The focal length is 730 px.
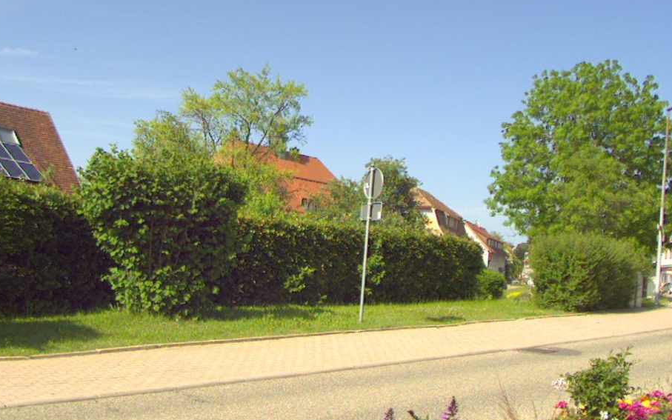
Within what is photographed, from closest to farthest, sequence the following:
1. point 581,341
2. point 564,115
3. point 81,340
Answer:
point 81,340 < point 581,341 < point 564,115

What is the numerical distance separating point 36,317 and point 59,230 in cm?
231

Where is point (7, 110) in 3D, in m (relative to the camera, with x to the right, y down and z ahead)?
(-16.59, -4.93, 35.17)

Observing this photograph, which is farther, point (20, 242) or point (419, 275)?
point (419, 275)

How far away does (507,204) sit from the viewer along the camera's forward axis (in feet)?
121

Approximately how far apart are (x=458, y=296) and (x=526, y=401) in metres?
15.3

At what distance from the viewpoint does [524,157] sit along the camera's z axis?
42.9m

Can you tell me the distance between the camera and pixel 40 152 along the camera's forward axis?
3493 cm

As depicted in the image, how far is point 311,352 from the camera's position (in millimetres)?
11024

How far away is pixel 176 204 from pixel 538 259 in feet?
42.5

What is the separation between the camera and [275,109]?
171 ft

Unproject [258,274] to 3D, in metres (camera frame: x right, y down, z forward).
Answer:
(-1.88, 1.51, 17.62)

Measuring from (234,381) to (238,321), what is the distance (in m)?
3.95

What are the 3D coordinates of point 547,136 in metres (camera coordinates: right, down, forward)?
(10.84, -3.63, 40.88)

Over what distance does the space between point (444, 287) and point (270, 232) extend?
9.07 metres

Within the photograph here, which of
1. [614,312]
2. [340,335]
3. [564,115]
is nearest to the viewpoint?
[340,335]

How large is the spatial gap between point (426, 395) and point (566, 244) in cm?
1466

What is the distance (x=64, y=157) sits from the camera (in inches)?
1413

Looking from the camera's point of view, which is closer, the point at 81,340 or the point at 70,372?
the point at 70,372

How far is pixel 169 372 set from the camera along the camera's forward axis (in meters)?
8.83

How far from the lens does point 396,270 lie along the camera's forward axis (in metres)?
22.6

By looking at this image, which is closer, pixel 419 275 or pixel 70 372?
pixel 70 372

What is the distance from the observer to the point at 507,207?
36.6 meters
